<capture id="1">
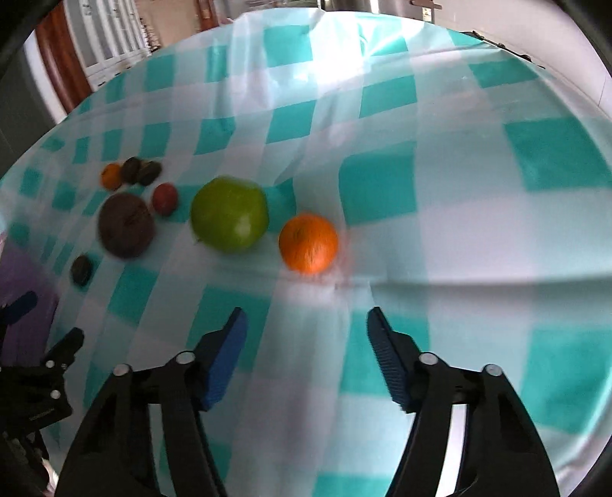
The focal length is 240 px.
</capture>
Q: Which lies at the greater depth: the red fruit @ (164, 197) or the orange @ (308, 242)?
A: the red fruit
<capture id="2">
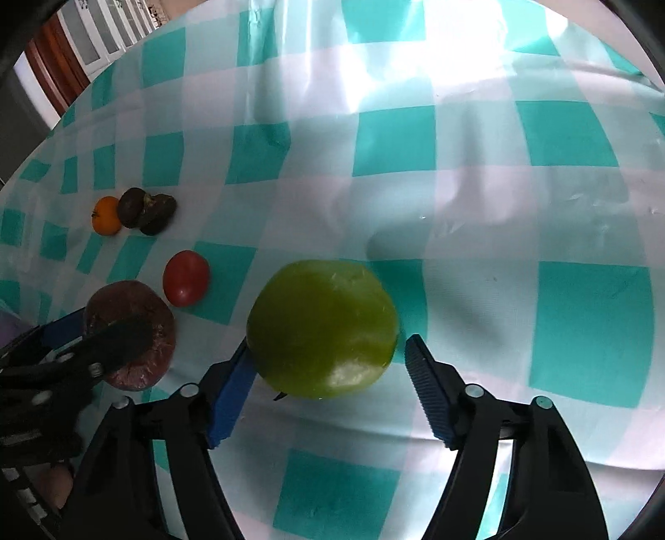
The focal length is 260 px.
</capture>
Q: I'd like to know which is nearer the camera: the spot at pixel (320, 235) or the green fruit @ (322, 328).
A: the green fruit @ (322, 328)
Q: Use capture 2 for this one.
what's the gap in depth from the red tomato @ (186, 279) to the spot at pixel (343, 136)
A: roughly 1 inch
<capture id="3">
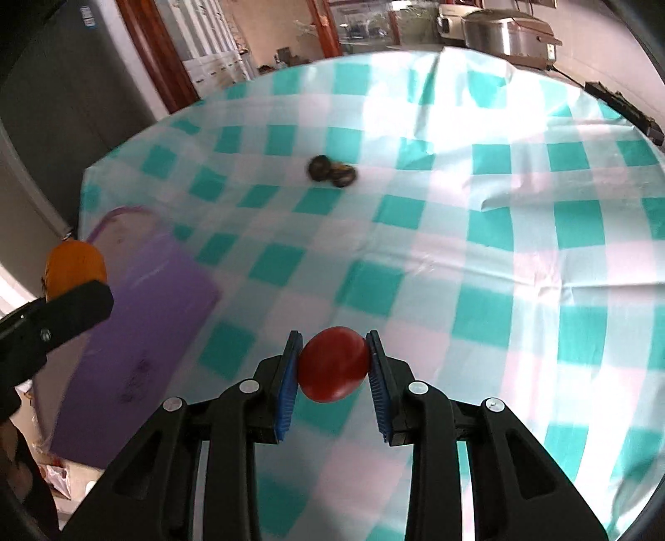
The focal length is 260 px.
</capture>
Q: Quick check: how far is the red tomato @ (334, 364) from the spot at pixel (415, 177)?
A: roughly 12 inches
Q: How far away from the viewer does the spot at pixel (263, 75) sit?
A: roughly 13 inches
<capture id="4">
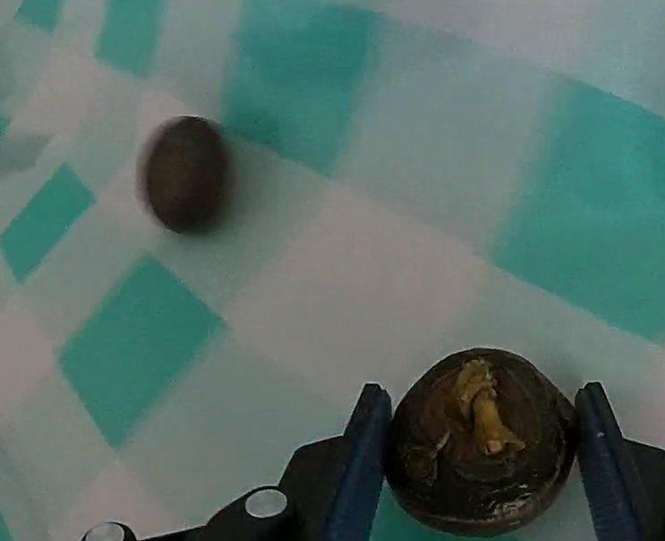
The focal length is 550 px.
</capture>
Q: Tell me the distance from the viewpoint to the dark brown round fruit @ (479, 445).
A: roughly 4 inches
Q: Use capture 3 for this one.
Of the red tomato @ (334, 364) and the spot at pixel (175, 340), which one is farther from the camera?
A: the spot at pixel (175, 340)
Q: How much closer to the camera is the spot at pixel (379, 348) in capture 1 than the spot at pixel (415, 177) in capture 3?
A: 9 inches
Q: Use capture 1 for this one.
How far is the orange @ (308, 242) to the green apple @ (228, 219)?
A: roughly 2 inches
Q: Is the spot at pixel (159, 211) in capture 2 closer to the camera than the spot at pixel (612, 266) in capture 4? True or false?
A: false
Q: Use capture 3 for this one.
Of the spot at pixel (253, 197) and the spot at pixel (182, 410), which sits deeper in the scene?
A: the spot at pixel (253, 197)
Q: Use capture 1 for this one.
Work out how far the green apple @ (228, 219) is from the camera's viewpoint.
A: roughly 6 inches
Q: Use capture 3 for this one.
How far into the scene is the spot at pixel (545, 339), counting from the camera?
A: roughly 7 inches
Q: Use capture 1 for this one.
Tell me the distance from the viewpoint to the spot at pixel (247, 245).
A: roughly 7 inches
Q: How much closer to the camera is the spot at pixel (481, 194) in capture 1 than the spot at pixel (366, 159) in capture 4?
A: 3 inches
